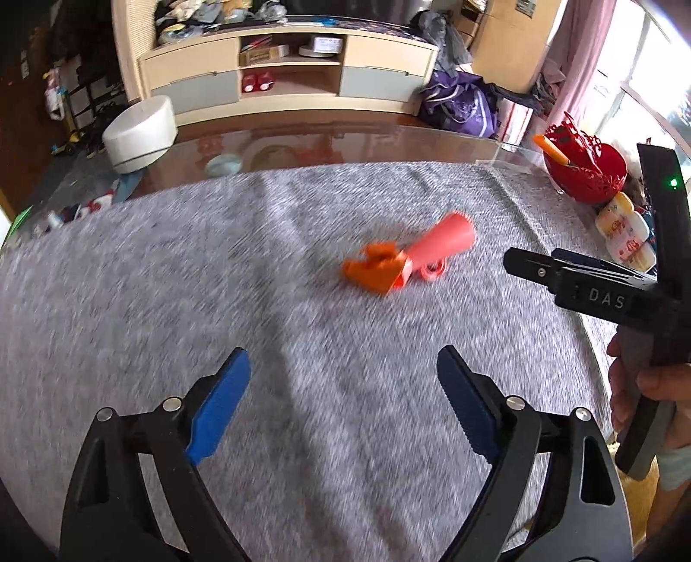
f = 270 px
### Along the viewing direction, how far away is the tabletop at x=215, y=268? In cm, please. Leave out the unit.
19.6

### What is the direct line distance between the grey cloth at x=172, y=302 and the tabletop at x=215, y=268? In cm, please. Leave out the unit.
4.6

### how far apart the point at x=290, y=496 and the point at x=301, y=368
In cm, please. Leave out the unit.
8.7

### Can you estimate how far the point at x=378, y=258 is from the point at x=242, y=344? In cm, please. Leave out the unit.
10.9

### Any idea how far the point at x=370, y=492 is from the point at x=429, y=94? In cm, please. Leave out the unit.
159.1

